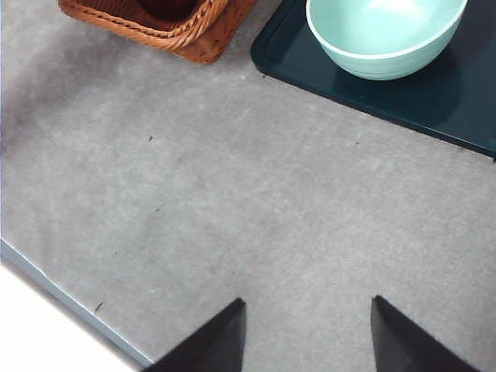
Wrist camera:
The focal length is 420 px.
<question>Which way in the image, up or down, should the robot move the tray at column 492, row 94 to put it at the bowl at column 380, row 33?</question>
<answer>up</answer>
<question>Which horizontal direction in the frame leads the bowl at column 380, row 33 to the basket at column 200, row 37?</question>
<answer>left</answer>
<question>gripper needs to line up with the tray at column 492, row 94. which way should it move sideways, left or right?</question>
<answer>right</answer>
<question>From what you can see on screen, is the tray at column 492, row 94 up or down from the basket at column 200, row 37?</question>
<answer>down</answer>
<question>Does a forward move of 20cm leave the gripper's fingertips short of the basket at column 200, row 37?</question>
<answer>yes</answer>
